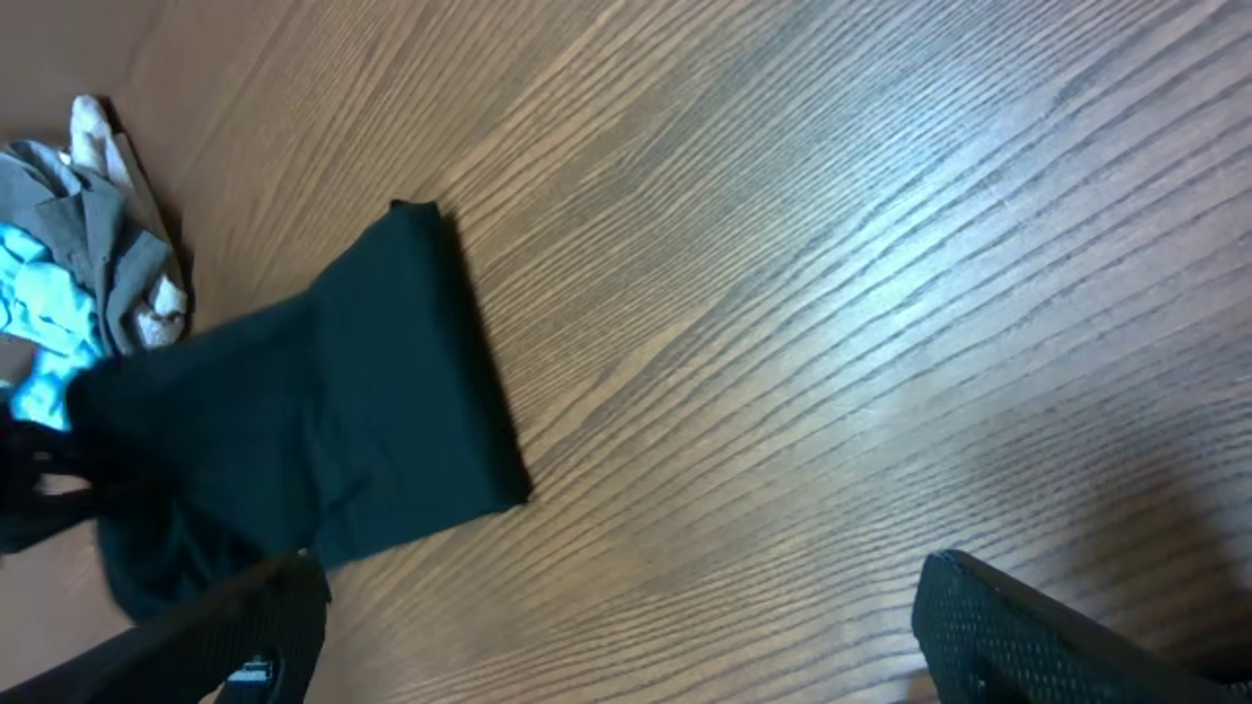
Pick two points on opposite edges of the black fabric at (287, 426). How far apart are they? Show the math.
Real span: about 19.7 cm
Edge pixels: (251, 315), (334, 566)
Span in the image = sqrt((334 - 251)^2 + (566 - 315)^2) = 264 px
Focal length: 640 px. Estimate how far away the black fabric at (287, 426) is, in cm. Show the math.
Distance = focal length * real span / span in the image = 640 * 19.7 / 264 = 47.8 cm
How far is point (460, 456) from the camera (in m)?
0.387
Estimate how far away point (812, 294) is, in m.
0.284
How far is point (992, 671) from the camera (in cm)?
7.8
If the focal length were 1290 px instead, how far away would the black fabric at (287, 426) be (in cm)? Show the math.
Distance = focal length * real span / span in the image = 1290 * 19.7 / 264 = 96.3 cm
